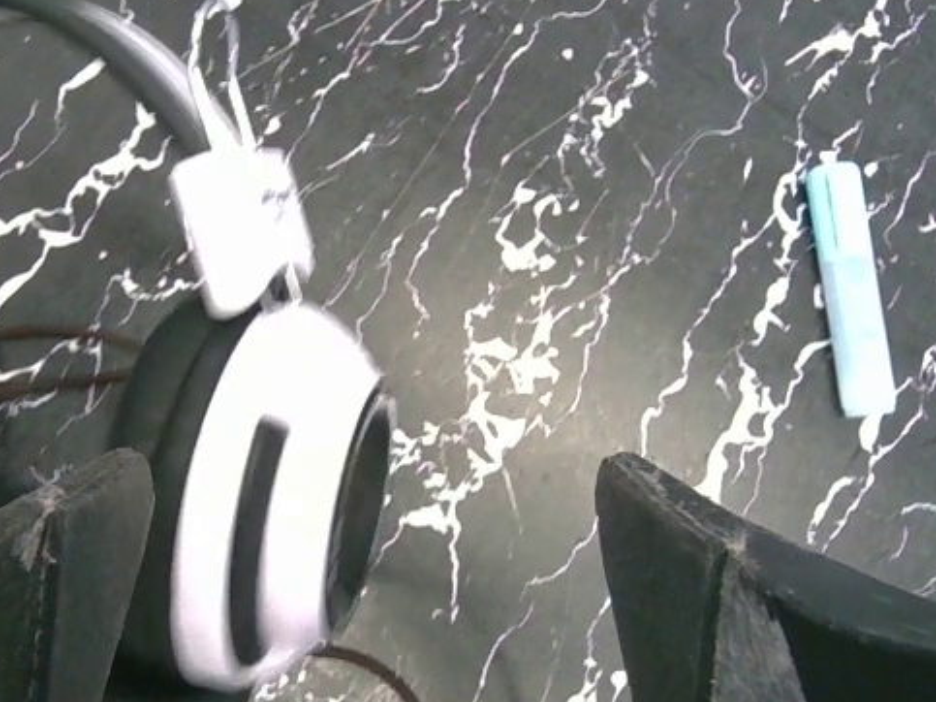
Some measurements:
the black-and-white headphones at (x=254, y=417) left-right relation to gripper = left
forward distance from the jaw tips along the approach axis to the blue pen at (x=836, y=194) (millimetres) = 222
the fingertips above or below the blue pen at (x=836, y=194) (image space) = below
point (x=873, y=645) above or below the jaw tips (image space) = below
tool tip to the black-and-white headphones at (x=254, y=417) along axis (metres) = 0.025
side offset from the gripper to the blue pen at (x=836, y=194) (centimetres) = right by 20.5
